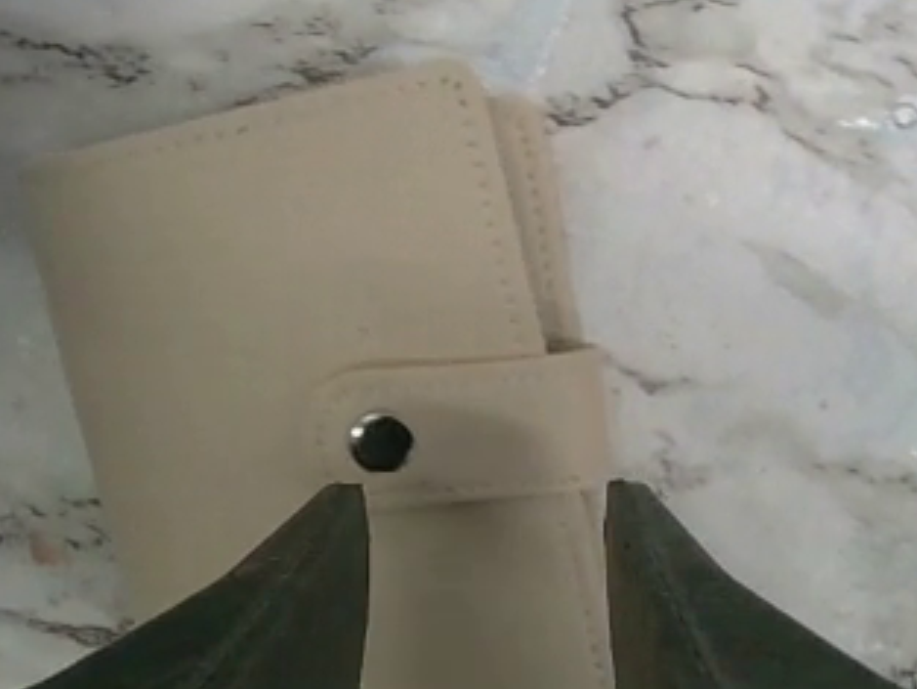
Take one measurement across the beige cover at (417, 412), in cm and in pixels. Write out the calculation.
True span ≈ 7.9 cm
Edges: (102, 488), (598, 369)
Apparent span = sqrt((598 - 102)^2 + (488 - 369)^2) = 510 px
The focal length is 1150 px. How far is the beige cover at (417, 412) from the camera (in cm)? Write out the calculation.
Depth = focal length * true span / apparent span = 1150 * 7.9 / 510 = 17.8 cm
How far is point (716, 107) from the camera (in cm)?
18.6
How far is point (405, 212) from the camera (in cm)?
16.8
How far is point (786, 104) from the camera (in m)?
0.186
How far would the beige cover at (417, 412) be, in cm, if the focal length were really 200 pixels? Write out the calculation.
Depth = focal length * true span / apparent span = 200 * 7.9 / 510 = 3.1 cm
